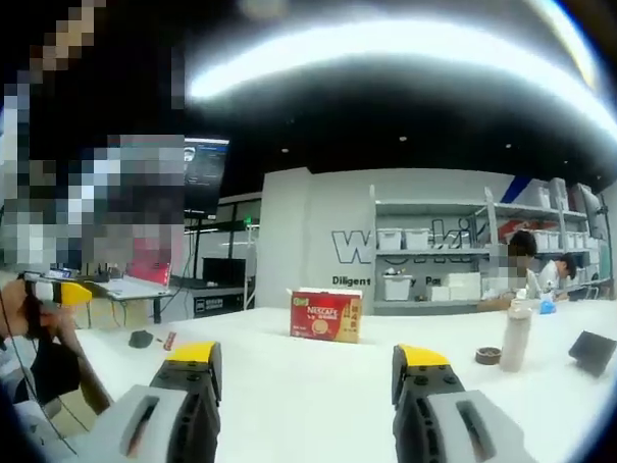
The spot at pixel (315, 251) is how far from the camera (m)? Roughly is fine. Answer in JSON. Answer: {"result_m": 3.1}
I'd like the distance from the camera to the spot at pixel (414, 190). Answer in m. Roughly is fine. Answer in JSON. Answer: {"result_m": 2.8}
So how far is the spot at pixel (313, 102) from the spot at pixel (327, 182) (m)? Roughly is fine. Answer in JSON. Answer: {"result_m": 1.5}
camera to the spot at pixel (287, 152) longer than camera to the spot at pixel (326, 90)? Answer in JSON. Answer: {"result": true}
